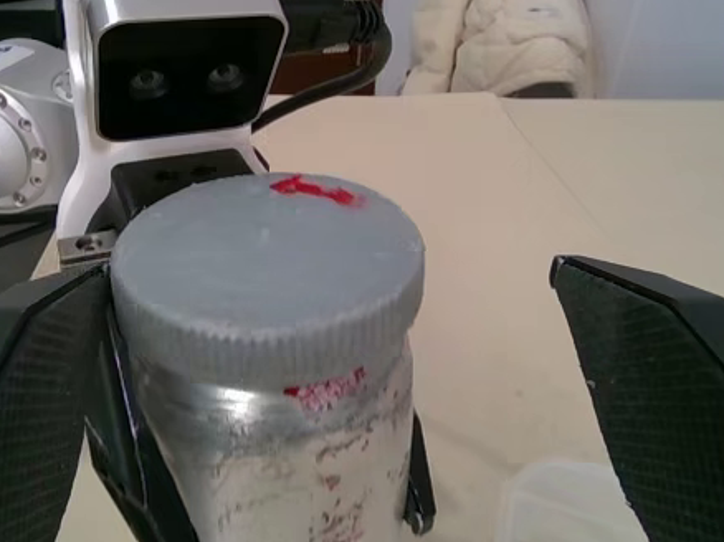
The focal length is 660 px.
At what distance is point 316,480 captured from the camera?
9.5 cm

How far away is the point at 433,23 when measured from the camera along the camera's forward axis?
1127 mm

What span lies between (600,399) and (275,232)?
5.2 cm

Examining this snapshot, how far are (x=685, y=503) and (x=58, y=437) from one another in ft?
0.236

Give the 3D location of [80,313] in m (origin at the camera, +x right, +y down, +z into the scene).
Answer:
(-0.038, 0.006, 0.084)

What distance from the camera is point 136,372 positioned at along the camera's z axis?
0.308 ft

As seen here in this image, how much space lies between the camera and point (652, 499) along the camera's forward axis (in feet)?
0.281

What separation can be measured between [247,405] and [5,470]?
31mm

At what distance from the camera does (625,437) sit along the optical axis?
9.0 centimetres

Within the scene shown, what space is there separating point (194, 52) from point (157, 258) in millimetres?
57

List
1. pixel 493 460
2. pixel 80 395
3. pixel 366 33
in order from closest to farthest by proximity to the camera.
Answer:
pixel 80 395 < pixel 366 33 < pixel 493 460

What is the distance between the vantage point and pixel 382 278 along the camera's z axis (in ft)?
0.290

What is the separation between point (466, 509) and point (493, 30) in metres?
0.896

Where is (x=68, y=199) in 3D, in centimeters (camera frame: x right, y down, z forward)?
(-7.6, -1.9, 16.2)

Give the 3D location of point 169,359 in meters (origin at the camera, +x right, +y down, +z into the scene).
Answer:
(-0.025, 0.011, 0.082)

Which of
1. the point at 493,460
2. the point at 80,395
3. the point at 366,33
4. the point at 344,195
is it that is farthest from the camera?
the point at 493,460

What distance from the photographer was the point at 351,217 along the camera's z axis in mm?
104

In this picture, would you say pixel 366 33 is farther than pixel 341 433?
Yes

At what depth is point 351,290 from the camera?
3.36 inches

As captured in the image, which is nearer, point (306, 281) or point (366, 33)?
point (306, 281)

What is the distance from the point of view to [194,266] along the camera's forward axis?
9.0 cm

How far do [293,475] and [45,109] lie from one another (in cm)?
17.3

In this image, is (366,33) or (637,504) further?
(366,33)
